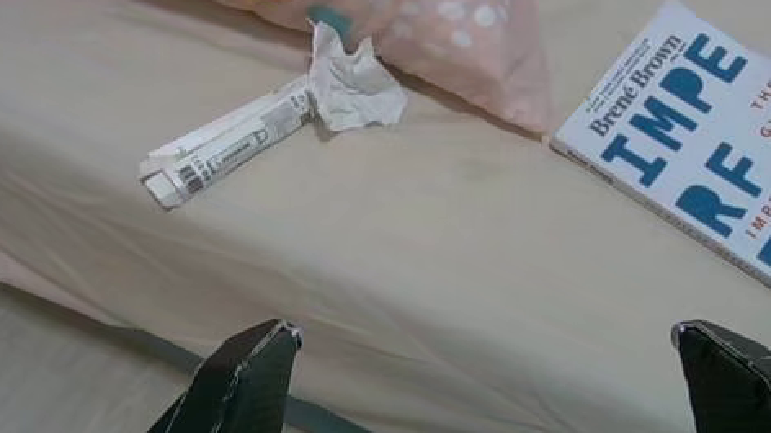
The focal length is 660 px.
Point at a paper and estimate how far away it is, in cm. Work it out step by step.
Location: (356, 95)
Edge pixels: (308, 79), (386, 69)
Span in the image = √((386 - 308)² + (79 - 69)²) = 79 px
True span ≈ 5.7 cm
Depth = focal length · true span / span in the image = 660 · 5.7 / 79 = 47.6 cm
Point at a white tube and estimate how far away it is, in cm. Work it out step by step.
Location: (273, 116)
Edge pixels: (149, 189), (306, 89)
Span in the image = √((306 - 149)² + (189 - 89)²) = 186 px
True span ≈ 12.5 cm
Depth = focal length · true span / span in the image = 660 · 12.5 / 186 = 44.4 cm
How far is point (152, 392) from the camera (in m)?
0.80
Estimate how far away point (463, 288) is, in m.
0.41
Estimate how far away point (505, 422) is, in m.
0.42
